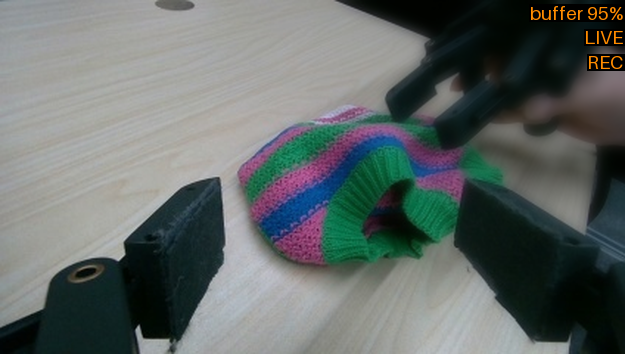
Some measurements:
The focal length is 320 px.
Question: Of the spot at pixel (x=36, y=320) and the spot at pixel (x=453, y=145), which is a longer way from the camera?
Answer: spot at pixel (x=453, y=145)

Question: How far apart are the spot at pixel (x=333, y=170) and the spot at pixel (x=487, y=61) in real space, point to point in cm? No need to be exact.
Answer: 15

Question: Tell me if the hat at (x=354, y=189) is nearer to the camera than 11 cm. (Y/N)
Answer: N

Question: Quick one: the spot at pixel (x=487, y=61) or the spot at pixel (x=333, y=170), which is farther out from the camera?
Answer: spot at pixel (x=487, y=61)

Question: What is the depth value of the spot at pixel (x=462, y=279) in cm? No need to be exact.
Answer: 19

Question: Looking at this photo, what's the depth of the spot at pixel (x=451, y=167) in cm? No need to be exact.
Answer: 20

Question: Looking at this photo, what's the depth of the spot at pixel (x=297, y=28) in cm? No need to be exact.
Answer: 43

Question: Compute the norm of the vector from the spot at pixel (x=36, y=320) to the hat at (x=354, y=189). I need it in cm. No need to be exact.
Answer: 14

